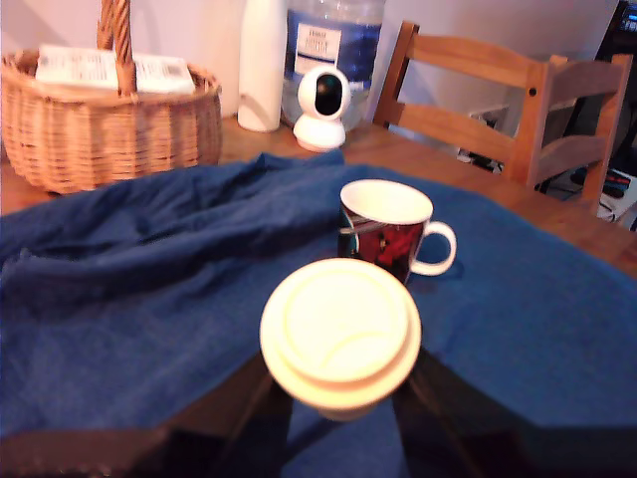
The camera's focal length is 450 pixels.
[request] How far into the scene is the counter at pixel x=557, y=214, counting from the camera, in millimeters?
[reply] 608 millimeters
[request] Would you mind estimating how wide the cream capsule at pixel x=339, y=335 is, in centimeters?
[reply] 3.5 centimeters
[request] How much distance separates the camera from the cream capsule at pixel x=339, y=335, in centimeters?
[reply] 9.5 centimeters
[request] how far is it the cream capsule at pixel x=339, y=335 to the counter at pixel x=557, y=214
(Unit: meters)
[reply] 0.605 meters
